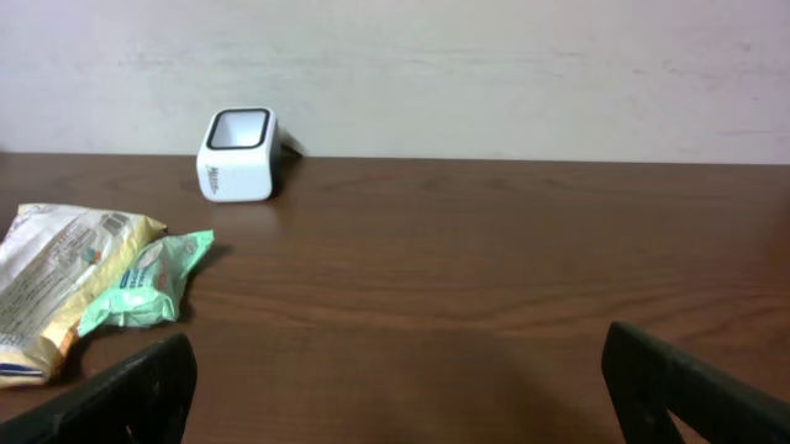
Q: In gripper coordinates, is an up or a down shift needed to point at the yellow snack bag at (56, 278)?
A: down
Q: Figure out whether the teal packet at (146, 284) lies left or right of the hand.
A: left
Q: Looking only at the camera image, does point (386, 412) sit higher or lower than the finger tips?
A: lower
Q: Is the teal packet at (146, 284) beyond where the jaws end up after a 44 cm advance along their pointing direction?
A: nope
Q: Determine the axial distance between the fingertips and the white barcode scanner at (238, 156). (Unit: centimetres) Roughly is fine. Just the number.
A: 39
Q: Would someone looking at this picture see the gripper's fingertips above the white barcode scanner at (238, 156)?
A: nope
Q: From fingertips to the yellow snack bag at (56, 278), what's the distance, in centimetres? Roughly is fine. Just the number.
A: 34
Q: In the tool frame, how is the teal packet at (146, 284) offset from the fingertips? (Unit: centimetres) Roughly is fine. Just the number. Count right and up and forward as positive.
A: (-19, -10, 19)
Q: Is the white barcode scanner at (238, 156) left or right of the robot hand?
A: left
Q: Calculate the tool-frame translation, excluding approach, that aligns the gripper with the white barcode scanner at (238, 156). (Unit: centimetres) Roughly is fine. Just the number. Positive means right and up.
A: (-18, -5)
